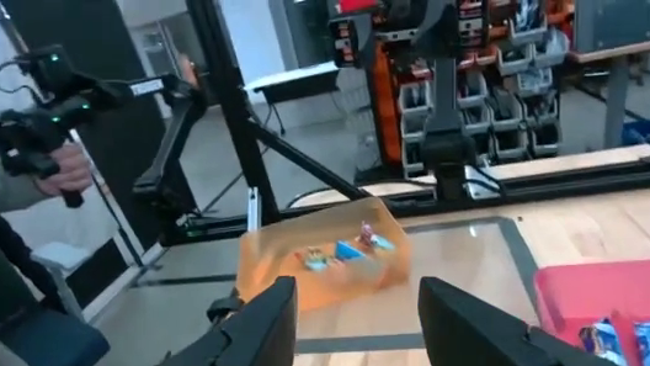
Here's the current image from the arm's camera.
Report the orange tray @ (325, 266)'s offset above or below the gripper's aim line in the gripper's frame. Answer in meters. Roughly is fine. Down: 0.19 m.
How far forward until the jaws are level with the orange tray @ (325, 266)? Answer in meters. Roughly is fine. ~0.39 m.
